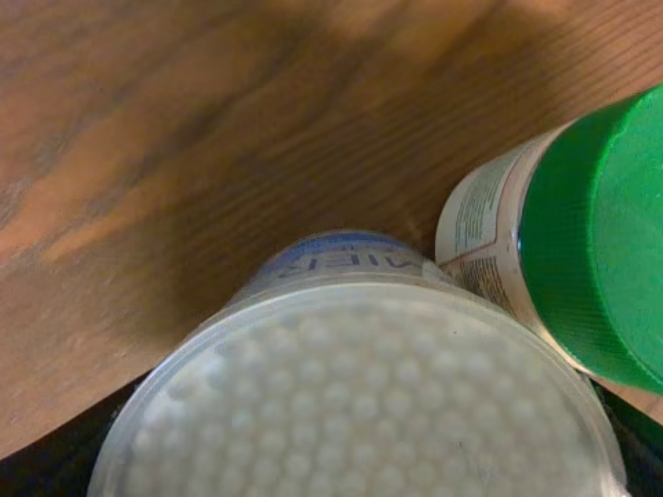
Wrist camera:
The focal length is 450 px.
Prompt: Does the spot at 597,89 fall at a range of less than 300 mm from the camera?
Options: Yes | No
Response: Yes

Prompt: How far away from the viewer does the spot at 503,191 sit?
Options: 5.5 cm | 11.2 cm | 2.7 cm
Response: 11.2 cm

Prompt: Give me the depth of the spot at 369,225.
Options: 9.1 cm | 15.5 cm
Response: 15.5 cm

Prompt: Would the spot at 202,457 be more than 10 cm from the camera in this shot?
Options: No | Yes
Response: No

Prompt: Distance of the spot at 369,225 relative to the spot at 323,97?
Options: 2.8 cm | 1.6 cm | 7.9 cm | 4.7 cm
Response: 4.7 cm

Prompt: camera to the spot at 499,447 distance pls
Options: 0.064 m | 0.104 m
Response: 0.064 m

